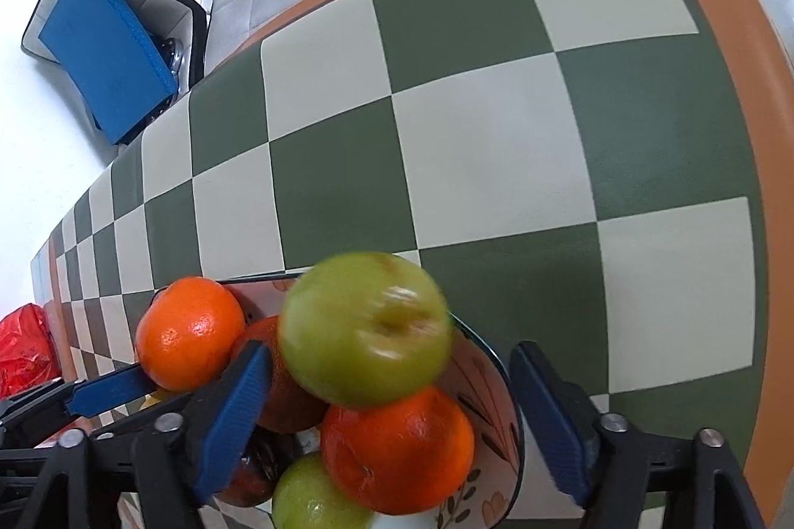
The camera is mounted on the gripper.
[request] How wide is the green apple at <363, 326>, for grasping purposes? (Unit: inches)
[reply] 2.0
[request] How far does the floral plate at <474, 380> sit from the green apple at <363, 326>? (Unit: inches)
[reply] 2.5
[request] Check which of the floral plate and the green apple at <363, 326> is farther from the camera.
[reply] floral plate
